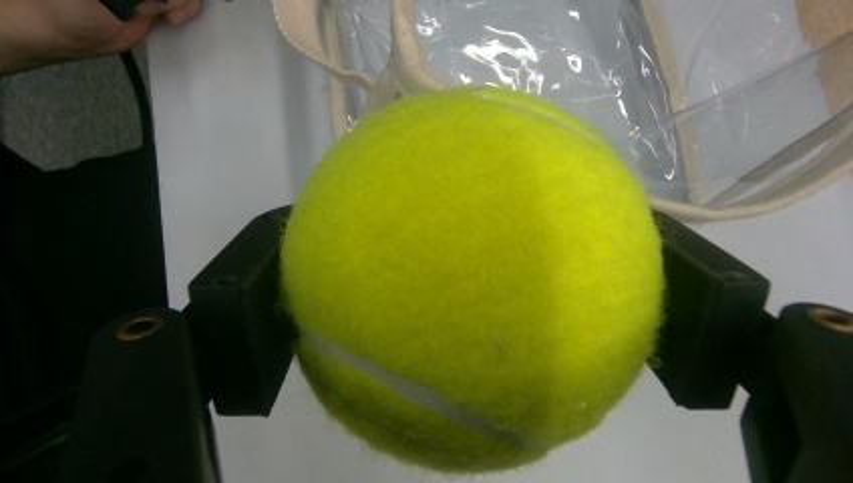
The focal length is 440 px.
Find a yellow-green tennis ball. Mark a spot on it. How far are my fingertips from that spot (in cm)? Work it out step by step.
Where the fingertips would meet: at (460, 266), depth ≈ 11.2 cm
Yellow-green tennis ball: at (467, 274), depth ≈ 6.5 cm
Ahead = object depth − fingertip depth = 6.5 − 11.2 = -4.7 cm
Right of the fingertips ≈ -0.3 cm
Down from the fingertips ≈ -0.2 cm
Distance = √(ahead² + right² + down²) = √((-4.7)² + (-0.3)² + (-0.2)²) = 4.7 cm
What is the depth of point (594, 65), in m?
0.328
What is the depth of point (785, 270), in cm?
30.2
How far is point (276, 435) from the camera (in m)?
0.295
